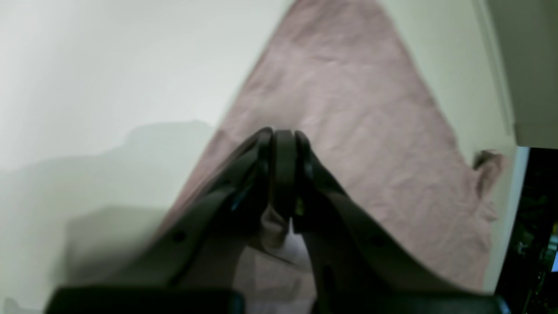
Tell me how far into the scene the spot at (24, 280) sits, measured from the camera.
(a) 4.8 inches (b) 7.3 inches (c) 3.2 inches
(a)
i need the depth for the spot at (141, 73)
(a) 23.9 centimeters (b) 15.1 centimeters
(b)
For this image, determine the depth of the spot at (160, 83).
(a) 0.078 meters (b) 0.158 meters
(b)
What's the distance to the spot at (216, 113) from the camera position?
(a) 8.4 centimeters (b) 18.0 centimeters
(b)
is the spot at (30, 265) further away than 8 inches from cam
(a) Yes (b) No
(b)
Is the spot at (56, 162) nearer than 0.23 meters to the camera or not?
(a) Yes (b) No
(a)
